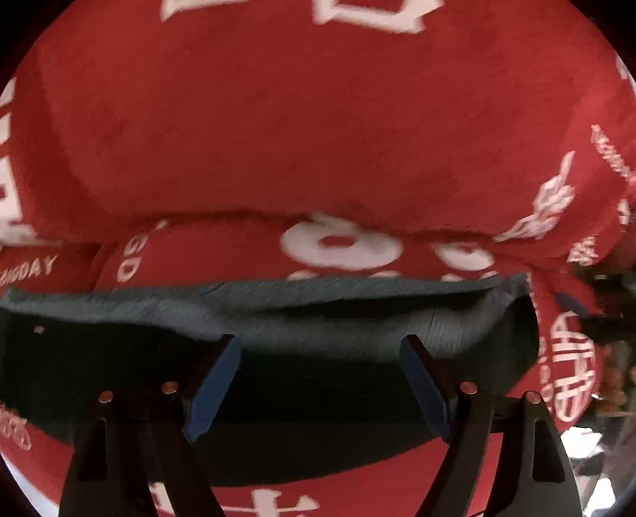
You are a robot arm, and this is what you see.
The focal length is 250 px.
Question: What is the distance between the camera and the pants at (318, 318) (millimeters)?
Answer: 232 millimeters

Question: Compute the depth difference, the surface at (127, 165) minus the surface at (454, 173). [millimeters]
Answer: -48 millimeters

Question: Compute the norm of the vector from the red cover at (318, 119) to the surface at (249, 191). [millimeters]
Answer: 92 millimeters

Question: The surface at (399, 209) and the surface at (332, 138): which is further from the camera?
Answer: the surface at (399, 209)

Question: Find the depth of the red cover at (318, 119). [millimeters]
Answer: 150 millimeters

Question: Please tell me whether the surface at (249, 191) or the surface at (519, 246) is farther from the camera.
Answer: the surface at (519, 246)

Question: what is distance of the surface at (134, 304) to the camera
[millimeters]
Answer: 182 millimeters

